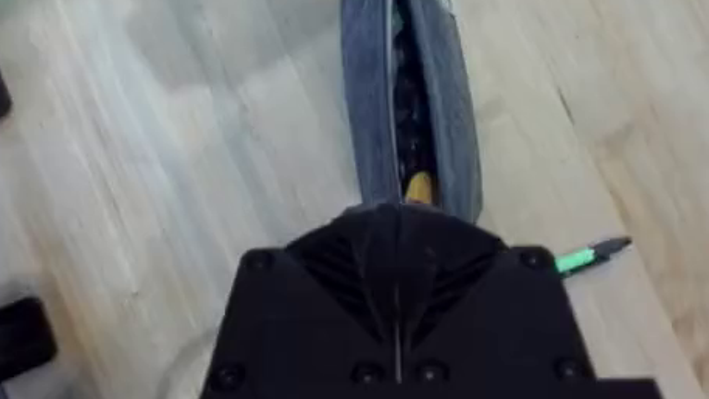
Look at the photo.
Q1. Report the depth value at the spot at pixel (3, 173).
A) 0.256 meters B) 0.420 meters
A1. B

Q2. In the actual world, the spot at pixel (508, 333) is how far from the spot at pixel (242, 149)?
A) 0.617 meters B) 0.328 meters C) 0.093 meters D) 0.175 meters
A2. B

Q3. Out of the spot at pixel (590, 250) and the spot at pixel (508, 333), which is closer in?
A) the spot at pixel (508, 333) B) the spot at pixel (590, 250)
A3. A

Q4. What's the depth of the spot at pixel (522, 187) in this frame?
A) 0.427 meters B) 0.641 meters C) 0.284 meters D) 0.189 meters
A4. A

